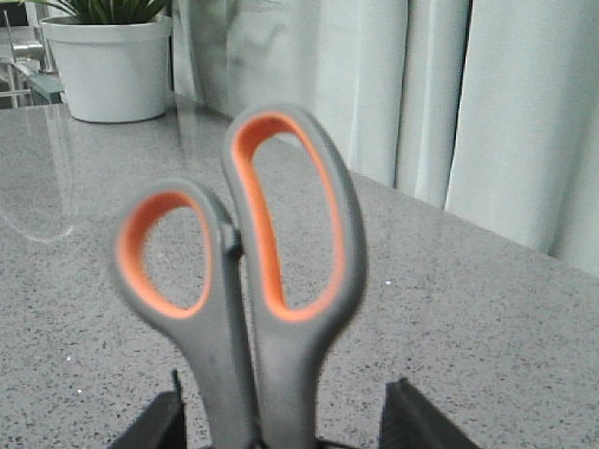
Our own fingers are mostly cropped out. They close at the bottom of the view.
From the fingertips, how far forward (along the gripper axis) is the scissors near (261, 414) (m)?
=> 0.017m
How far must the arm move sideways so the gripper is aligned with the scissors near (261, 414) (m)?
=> Left: 0.007m
